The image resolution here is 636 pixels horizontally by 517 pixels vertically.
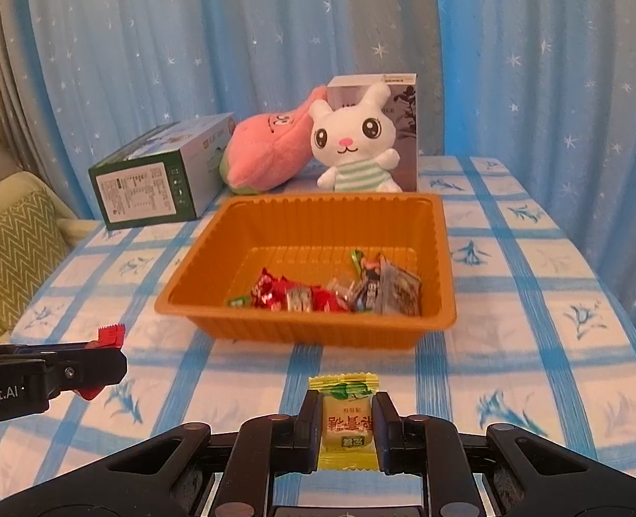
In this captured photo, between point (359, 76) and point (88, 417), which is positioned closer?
point (88, 417)

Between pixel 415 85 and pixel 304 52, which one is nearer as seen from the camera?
pixel 415 85

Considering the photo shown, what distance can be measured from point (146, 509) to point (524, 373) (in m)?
0.34

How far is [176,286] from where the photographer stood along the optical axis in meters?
0.37

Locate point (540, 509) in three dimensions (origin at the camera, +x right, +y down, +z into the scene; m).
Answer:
(0.037, 0.041, 0.046)

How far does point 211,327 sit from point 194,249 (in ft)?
0.32

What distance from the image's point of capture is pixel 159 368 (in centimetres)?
36.7

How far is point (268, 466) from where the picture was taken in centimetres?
6.8

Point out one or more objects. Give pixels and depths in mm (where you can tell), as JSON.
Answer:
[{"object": "blue-checked cloth", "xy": [528, 324], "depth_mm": 348}, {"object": "yellow candy packet", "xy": [346, 424], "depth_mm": 127}, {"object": "sofa cushion", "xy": [8, 262]}, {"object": "tray", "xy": [307, 211], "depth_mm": 482}, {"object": "small carton", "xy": [389, 103], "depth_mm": 540}]

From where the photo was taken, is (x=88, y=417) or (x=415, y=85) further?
(x=415, y=85)

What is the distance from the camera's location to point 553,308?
0.36 m

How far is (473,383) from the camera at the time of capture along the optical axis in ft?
0.99

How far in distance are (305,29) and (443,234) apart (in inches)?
25.41

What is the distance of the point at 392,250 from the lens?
47.2 centimetres

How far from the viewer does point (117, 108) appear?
104.4 centimetres

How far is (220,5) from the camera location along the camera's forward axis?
0.78 metres

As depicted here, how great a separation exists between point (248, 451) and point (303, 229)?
1.402 feet

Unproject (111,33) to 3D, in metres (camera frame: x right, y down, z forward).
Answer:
(-0.616, -0.684, 0.877)
